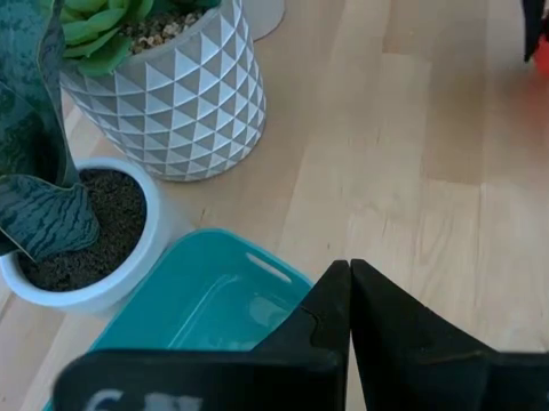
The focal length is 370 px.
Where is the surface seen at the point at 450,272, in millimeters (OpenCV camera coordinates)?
(127, 48, 254)

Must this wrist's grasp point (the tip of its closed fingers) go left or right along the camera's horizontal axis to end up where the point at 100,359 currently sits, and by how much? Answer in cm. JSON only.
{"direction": "left", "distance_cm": 3.8}

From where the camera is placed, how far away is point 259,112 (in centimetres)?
30.4

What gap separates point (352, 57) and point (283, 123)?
0.101 metres

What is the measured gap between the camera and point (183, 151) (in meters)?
0.273

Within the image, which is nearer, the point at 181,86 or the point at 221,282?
the point at 181,86

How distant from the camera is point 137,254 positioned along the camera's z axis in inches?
8.52

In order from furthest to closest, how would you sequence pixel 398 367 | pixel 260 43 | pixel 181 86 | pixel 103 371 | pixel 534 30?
pixel 260 43 → pixel 534 30 → pixel 181 86 → pixel 398 367 → pixel 103 371

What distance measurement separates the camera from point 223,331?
10.11 inches

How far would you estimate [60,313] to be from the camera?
0.286 m

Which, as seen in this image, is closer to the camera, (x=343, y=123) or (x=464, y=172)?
(x=464, y=172)

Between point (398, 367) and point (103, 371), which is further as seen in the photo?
point (398, 367)

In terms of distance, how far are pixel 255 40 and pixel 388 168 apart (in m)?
0.198

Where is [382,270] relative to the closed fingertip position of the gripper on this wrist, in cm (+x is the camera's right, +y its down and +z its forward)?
(5.8, 2.7, 15.6)

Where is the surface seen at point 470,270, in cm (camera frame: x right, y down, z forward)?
(14.2, 4.7, 25.3)

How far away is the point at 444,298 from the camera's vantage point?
248 millimetres

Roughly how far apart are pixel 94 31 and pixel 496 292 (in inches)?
11.34

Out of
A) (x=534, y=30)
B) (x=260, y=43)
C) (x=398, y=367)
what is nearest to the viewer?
(x=398, y=367)

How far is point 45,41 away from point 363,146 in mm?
224

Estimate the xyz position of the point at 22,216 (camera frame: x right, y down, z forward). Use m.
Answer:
(-0.106, 0.005, 0.167)

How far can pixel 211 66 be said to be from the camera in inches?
8.96

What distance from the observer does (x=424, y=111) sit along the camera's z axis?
1.028 ft

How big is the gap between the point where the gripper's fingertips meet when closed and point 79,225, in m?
0.159

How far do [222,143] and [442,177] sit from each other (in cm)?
17.3

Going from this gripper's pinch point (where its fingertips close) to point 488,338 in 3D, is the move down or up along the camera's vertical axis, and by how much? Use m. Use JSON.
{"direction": "down", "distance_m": 0.069}

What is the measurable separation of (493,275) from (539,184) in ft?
0.277

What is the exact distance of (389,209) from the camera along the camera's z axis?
0.280 meters
